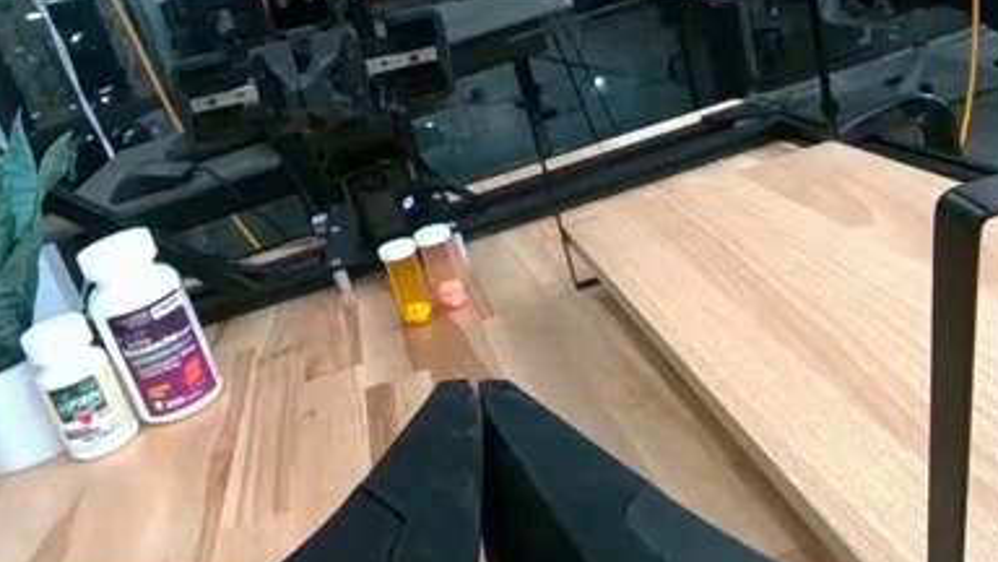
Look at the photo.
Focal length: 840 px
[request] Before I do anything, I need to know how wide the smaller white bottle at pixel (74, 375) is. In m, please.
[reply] Looks like 0.047 m.
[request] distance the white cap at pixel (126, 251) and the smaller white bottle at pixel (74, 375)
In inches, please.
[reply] Best guess: 3.5 in.
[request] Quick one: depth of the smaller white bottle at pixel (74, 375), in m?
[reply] It's 0.557 m away.
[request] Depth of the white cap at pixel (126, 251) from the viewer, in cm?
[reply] Estimated at 56.8 cm.
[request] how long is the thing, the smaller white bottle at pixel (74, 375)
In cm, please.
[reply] Somewhere around 10.1 cm.
